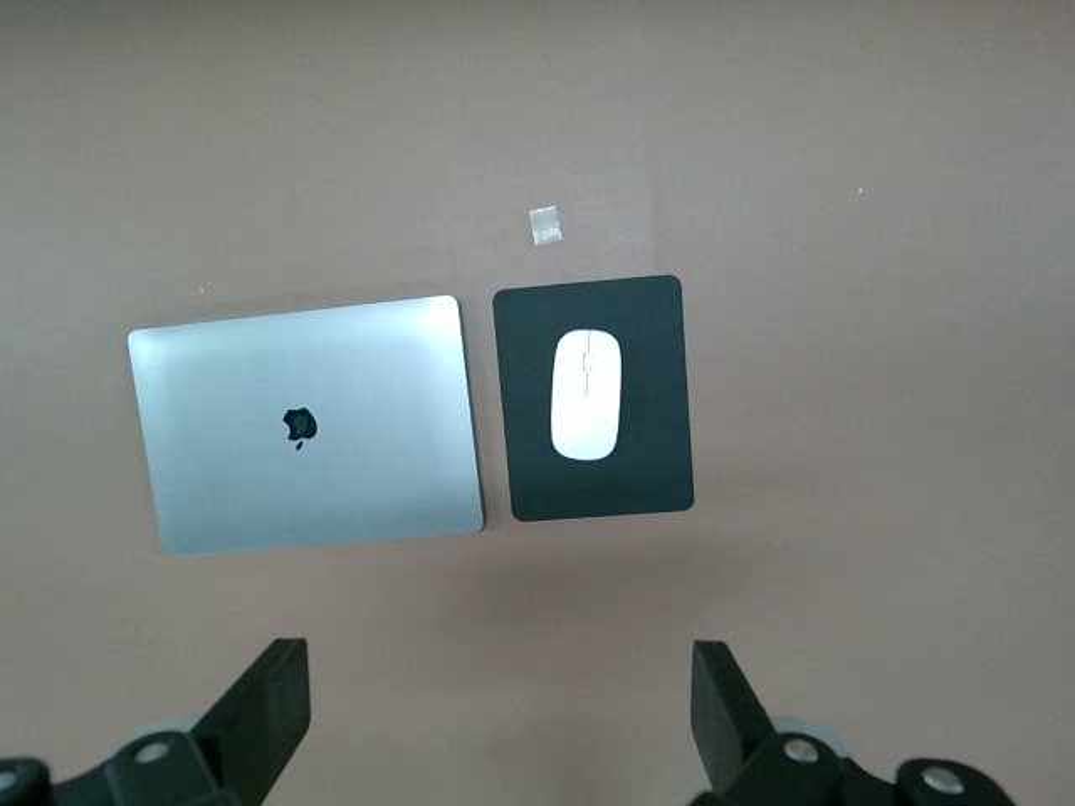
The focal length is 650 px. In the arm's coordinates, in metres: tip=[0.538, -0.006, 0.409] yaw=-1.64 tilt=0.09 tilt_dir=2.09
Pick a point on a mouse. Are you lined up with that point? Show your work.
Mouse: at (587, 393)
Spot straight below the gripper: (565, 418)
Offset right in the picture ≈ 0.020 m
Offset up in the picture ≈ 0.021 m
Picture right, in the arm's axes = (cos(yaw), sin(yaw)) = (cos(-1.64), sin(-1.64)) = (-0.069, -0.998)
Picture up, in the arm's axes = (-sin(yaw), cos(yaw)) = (0.998, -0.069)
Move = offset right × picture right + offset up × picture up = 0.020 × (-0.069, -0.998) + 0.021 × (0.998, -0.069) = (0.020, -0.021) m
Target = tip + move = (0.538, -0.006) + (0.020, -0.021) = (0.558, -0.027) m
Length of the move = √(0.020² + (-0.021)²) = 0.029 m
Lined up (within 0.02 m)? 0.029 ≥ 0.02, so no
